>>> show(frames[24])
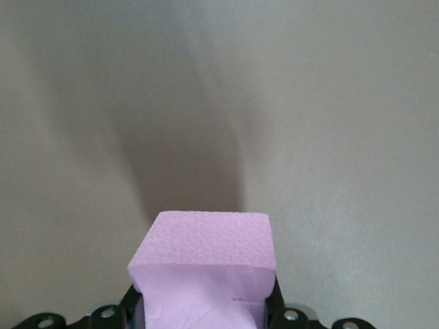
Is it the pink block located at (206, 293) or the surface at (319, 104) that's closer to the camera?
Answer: the pink block located at (206, 293)
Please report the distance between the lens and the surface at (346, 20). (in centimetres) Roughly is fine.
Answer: 20 centimeters
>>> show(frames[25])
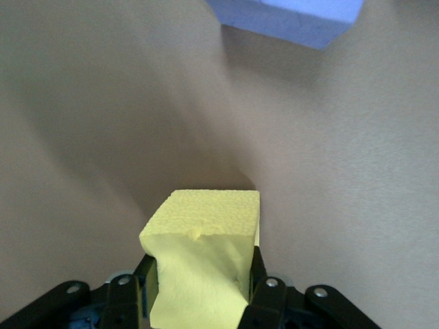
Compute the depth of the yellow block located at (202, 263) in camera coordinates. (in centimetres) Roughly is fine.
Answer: 13 centimeters
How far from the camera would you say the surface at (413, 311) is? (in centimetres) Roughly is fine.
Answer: 19 centimeters
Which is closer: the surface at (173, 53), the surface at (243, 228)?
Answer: the surface at (243, 228)
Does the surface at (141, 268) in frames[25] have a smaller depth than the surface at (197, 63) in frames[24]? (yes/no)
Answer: yes
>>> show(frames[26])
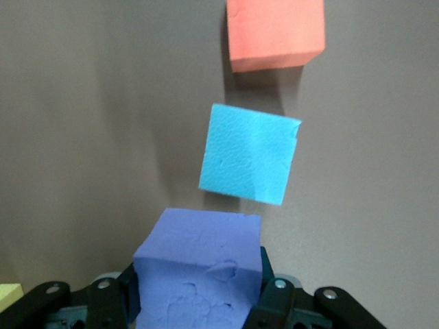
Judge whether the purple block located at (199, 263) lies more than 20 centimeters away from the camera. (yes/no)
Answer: no
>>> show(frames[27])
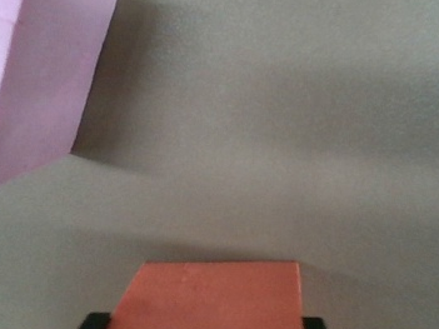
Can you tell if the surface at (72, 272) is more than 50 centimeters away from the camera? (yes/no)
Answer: no
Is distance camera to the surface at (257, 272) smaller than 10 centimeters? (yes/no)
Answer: no
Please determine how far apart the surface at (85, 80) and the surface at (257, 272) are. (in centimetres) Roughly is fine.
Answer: 9 centimeters
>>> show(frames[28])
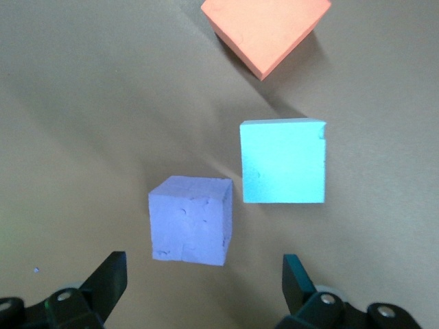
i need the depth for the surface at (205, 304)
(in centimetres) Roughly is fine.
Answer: 30 centimeters
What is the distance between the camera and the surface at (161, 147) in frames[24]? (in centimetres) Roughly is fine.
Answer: 23 centimeters
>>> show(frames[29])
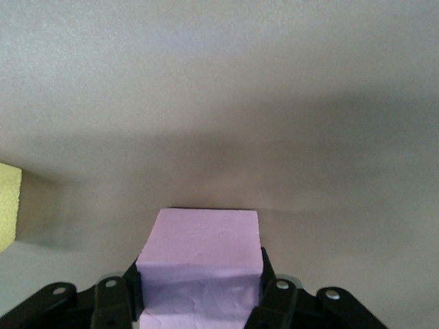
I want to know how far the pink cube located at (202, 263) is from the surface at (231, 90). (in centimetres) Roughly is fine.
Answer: 9 centimeters
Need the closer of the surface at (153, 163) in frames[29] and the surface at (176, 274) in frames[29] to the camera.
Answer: the surface at (176, 274) in frames[29]
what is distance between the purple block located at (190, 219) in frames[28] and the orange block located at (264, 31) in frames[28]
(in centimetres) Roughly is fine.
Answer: 15 centimeters
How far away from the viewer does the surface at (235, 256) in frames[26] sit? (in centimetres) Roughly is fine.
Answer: 13 centimeters
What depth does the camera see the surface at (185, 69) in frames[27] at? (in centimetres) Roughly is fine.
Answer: 18 centimeters
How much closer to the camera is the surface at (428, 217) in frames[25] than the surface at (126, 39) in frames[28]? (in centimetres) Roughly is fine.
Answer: 8 centimeters
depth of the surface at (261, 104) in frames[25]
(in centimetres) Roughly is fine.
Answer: 16 centimeters
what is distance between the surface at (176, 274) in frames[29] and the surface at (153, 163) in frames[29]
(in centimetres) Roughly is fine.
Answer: 7 centimeters
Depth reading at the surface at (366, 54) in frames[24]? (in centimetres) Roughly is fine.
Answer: 20 centimeters
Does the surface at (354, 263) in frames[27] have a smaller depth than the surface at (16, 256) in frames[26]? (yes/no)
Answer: yes
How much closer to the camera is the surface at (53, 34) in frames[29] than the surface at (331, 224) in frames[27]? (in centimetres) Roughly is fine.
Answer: 4 centimeters
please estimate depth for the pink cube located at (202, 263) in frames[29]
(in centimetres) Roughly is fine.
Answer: 12 centimeters
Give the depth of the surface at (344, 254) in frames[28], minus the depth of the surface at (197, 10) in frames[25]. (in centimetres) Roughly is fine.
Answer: 11 centimeters
